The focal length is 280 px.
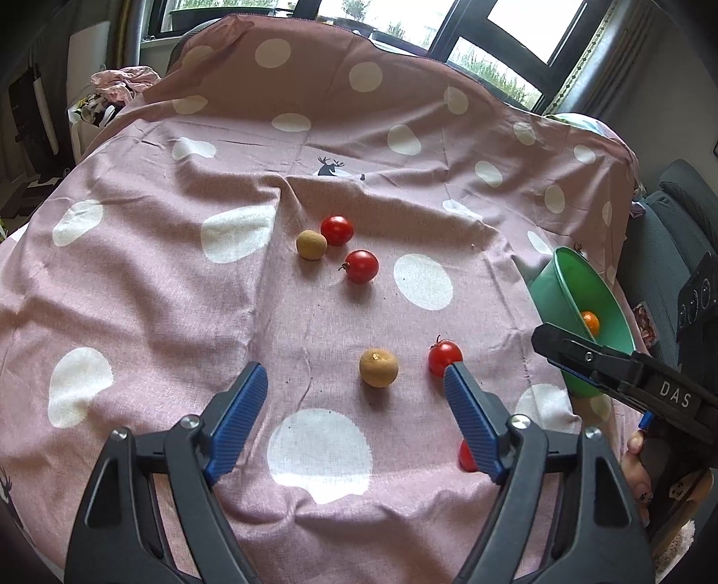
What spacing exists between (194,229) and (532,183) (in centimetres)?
65.1

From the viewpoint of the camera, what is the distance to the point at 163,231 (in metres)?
0.189

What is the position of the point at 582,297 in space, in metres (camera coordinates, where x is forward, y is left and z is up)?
(0.324, -0.345, -0.005)

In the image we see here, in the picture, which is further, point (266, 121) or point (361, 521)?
point (266, 121)

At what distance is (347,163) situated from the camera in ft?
1.189

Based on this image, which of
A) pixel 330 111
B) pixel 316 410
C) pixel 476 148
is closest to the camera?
pixel 316 410

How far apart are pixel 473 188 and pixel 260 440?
1.636 ft

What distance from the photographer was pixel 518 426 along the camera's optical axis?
0.068m

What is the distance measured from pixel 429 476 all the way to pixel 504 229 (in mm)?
397

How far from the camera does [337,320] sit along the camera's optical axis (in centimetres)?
21.4

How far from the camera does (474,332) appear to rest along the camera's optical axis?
24.6 centimetres

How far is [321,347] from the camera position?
0.194 meters

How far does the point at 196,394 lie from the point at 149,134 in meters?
0.388

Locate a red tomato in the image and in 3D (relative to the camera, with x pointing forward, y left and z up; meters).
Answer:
[444,356], at (0.198, -0.064, -0.047)

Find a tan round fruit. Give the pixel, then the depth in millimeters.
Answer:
(378,367), 175 millimeters

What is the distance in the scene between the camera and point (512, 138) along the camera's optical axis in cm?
49.3

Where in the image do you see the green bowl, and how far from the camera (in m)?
(566, 288), 0.218 m

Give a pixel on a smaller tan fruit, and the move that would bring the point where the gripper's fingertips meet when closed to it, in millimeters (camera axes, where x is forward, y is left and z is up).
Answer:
[311, 245], offset (95, 40, 76)

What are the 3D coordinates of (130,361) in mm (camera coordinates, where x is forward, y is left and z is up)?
(133, 154, -45)

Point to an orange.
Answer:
(590, 321)

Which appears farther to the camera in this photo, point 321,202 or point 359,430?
point 321,202

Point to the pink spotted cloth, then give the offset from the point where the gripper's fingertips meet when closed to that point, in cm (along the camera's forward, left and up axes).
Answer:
(135, 288), offset (2.5, 16.8, 3.9)

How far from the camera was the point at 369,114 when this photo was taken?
0.426m
